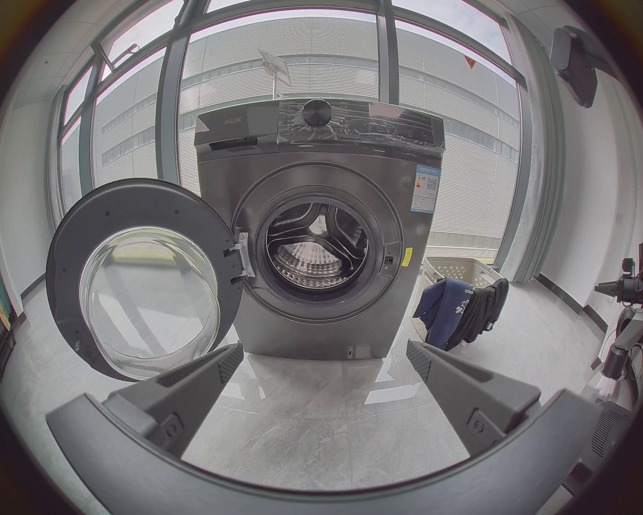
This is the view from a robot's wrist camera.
Seen from the camera, pixel (x=333, y=354) lies at a depth of 619 mm.
Pixel (x=403, y=399) sits 483 mm from the camera.
Pixel (x=323, y=395) lies at roughly 519 mm from the camera.
Pixel (x=455, y=218) and pixel (x=345, y=393) are 1460 mm apart.
The vector from pixel (x=246, y=386) to pixel (x=333, y=354) has a length of 353 mm.
distance from pixel (x=403, y=399) to pixel (x=323, y=395) is roughly 293 mm
Relative to the camera, pixel (x=246, y=386) sits at a depth of 523 mm.
